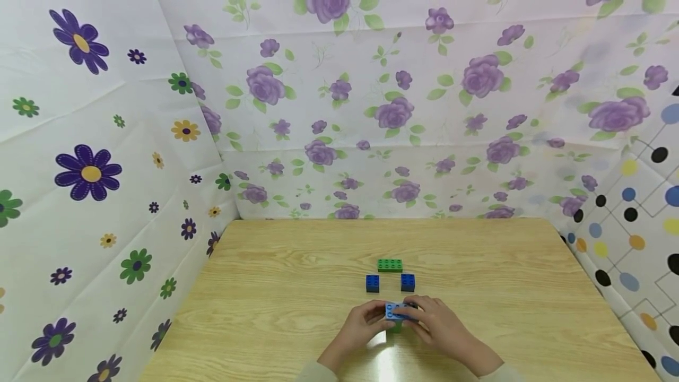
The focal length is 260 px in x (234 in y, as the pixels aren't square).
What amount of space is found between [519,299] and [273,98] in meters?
0.764

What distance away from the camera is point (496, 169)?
0.687m

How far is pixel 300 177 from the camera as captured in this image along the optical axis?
2.448 feet

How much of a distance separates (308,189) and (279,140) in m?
0.187

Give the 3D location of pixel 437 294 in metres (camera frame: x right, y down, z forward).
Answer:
(0.232, 0.277, 0.633)

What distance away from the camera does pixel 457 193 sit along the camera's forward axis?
2.448 ft

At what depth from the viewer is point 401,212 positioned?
81.6 cm

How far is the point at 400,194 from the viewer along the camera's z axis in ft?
2.549

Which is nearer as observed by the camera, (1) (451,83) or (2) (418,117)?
(1) (451,83)

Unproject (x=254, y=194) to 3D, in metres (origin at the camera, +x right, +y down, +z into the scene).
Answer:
(-0.269, 0.010, 0.800)

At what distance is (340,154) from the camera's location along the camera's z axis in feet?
2.262

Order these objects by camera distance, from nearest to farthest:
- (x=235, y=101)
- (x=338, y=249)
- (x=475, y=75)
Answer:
(x=475, y=75) → (x=235, y=101) → (x=338, y=249)

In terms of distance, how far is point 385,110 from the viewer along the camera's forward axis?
1.981 feet

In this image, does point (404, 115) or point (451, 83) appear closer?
point (451, 83)

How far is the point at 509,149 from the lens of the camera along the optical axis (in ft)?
2.133

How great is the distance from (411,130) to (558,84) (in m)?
0.308

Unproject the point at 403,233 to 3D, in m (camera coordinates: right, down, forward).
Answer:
(0.188, 0.138, 0.785)

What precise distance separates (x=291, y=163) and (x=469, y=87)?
1.528ft

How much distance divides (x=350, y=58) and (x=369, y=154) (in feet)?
0.834

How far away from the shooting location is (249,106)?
0.597 m

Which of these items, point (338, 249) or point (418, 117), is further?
point (338, 249)

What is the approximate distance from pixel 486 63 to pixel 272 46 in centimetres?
42.6

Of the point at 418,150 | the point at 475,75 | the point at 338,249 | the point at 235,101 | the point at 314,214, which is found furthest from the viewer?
the point at 314,214
